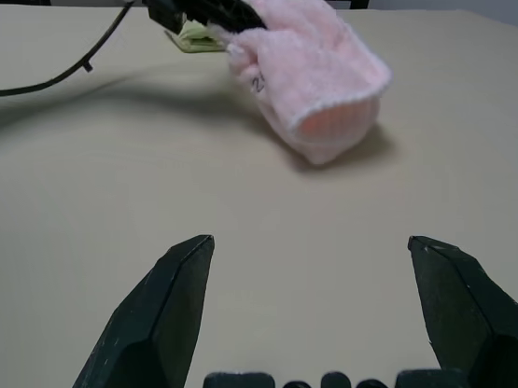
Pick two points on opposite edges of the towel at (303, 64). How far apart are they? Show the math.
Physical size ~ 11.1 cm
Edges: (259, 106), (347, 23)
Apparent size = sqrt((347 - 259)**2 + (106 - 23)**2) = 121 px
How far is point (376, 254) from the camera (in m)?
0.240
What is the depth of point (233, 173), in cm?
29.0
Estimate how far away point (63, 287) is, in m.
0.193
